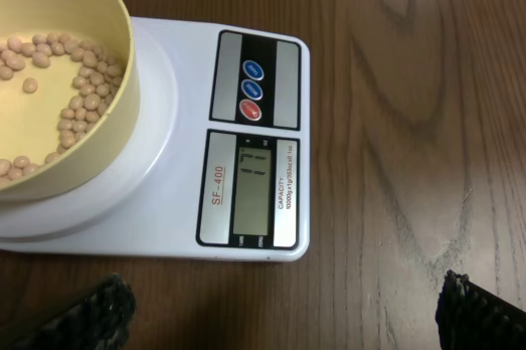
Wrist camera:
Express, in the camera's frame, the shift needed to bring the grey display near 253,157 to the location of the scale near 198,195: left/right, up/down, forward/back.
A: left: 29 mm, then up: 22 mm, then back: 14 mm
B: right: 29 mm, then down: 22 mm, then back: 14 mm
C: left: 29 mm, then down: 22 mm, then back: 14 mm
D: right: 29 mm, then up: 22 mm, then back: 14 mm

C

In relation to the grey display, is the bowl near 17,132 right or left in the image?
A: left
B: right

A

Looking at this image, is the grey display too wide for a gripper whose fingers open to 40 mm?
A: No
B: Yes

A

